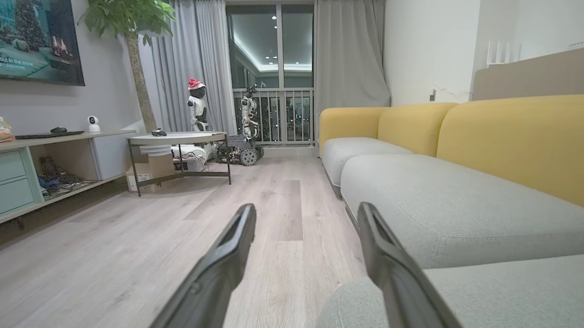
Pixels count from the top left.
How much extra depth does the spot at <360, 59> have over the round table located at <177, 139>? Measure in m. 1.36
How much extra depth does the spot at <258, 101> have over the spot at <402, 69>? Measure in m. 0.75
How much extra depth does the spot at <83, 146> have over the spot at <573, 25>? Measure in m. 0.57
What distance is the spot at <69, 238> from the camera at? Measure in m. 1.45
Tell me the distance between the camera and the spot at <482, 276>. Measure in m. 0.39
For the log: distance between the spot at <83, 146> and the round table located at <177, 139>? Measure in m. 0.62
